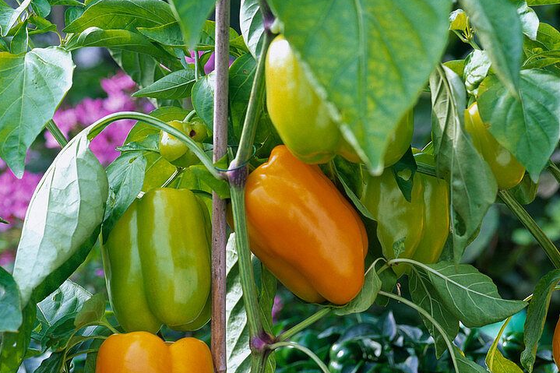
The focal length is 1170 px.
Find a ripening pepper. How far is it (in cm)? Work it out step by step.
Location: (304, 230)
Edges: (265, 163), (347, 301)
Size in the image = √((347 - 265)² + (301 - 163)²) = 161 px
Actual size ≈ 10.4 cm
Depth = focal length · actual size / size in the image = 1170 · 10.4 / 161 = 75.6 cm
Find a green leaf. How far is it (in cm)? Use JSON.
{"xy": [364, 27], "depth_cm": 61.1}
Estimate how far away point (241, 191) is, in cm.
74.6
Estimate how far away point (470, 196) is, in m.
0.722
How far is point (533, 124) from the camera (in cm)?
71.8
